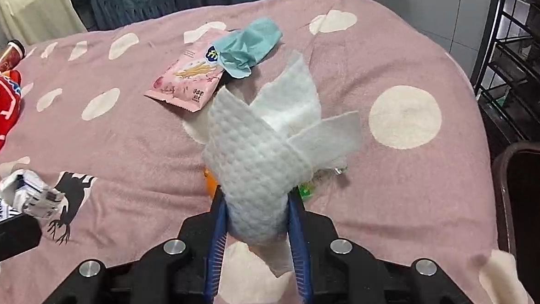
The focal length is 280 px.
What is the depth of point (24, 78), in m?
0.594
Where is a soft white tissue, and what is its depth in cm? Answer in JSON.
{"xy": [268, 145], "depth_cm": 10.1}
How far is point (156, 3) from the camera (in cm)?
113.8
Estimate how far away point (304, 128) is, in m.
0.112
